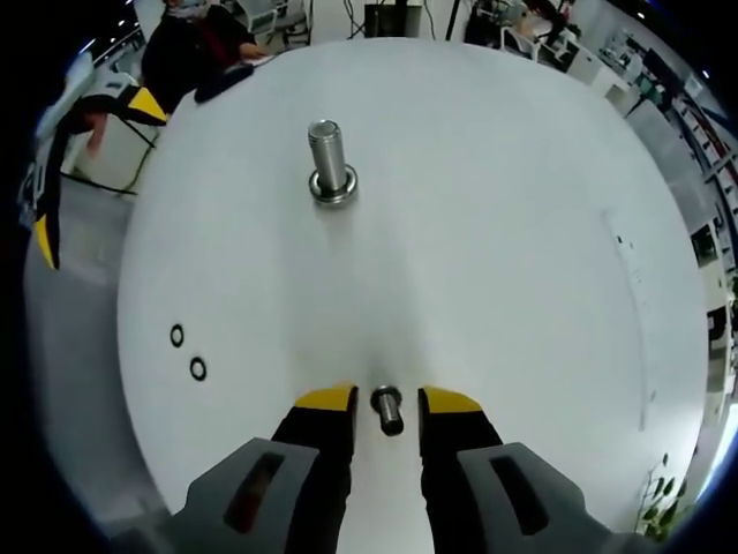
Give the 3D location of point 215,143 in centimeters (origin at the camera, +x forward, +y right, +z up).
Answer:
(20.3, -18.7, 16.0)

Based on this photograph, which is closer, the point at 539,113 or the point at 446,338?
the point at 446,338

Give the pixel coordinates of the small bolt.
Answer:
(386, 409)

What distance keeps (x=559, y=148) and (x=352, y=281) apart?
1.004 feet

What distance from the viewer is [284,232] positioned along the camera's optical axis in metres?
0.172

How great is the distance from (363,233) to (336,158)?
58 mm

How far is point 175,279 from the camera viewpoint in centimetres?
16.0

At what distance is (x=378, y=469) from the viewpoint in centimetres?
12.9

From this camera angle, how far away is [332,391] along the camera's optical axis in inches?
3.70

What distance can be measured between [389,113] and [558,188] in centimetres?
19.4

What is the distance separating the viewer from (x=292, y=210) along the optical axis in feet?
0.579

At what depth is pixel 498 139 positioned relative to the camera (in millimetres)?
205

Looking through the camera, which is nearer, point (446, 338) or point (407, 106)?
point (446, 338)

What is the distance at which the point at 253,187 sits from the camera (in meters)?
0.183

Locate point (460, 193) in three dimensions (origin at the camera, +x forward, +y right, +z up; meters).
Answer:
(0.183, 0.068, 0.073)

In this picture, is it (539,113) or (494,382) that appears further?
(539,113)

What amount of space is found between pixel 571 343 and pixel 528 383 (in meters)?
0.055

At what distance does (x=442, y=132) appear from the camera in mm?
203
